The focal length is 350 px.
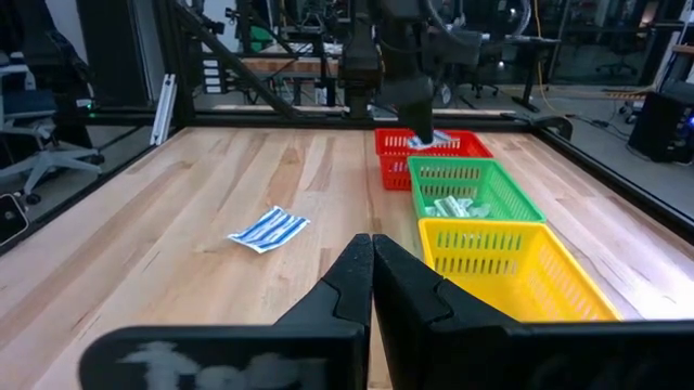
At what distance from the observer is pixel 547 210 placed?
1.455 feet

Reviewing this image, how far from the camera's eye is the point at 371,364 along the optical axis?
249 mm

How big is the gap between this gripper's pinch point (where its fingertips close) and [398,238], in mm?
283

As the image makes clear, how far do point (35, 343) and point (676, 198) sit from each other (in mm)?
2945

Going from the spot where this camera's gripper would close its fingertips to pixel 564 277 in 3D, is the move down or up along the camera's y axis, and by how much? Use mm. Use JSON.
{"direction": "down", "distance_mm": 45}

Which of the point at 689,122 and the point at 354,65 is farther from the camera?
the point at 689,122

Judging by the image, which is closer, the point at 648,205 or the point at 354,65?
the point at 648,205

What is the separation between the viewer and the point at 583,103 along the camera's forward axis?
3.976m

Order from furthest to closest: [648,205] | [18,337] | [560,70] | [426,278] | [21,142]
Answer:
[560,70], [21,142], [648,205], [18,337], [426,278]

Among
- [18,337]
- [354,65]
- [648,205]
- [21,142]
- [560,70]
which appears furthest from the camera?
[560,70]

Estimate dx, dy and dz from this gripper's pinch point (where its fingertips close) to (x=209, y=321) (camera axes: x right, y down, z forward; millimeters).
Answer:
(-118, 83, 171)

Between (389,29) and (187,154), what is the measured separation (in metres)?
0.414

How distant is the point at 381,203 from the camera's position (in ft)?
1.499

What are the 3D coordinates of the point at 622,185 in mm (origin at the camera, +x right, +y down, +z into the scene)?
(388, -12, 488)

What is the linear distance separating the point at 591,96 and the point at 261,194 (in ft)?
16.237

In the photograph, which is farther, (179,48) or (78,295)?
(179,48)

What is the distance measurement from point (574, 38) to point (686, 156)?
184.5 centimetres

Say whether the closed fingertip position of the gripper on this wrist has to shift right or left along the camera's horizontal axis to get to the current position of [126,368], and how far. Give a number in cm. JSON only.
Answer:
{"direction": "left", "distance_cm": 3.2}

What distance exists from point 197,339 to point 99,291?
1.137 feet

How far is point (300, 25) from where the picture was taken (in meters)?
2.001

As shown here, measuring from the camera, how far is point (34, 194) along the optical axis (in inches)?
88.53

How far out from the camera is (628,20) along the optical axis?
376.6cm

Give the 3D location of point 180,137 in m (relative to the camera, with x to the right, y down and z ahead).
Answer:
(-0.321, -0.112, 0.691)

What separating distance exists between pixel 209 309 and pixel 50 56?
28.08 inches

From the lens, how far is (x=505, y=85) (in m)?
4.143

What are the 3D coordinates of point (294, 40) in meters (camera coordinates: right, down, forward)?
(-0.281, -0.859, 1.974)

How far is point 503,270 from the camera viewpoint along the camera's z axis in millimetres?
322
